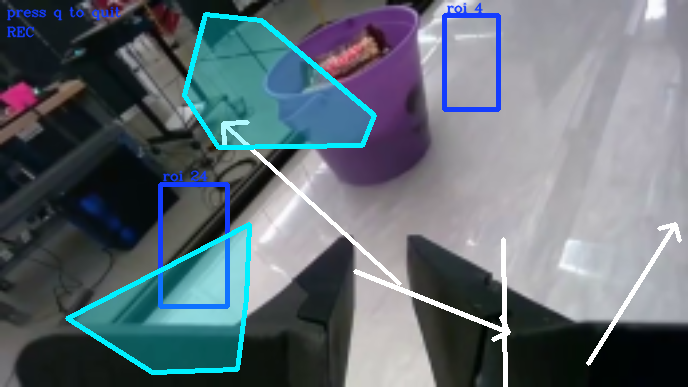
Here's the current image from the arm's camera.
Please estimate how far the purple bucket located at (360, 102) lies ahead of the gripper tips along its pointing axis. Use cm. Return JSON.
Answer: {"answer_cm": 17.7}
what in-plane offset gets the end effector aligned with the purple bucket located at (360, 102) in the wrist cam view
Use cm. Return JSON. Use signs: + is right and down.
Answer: {"right_cm": 0.0, "down_cm": -3.2}
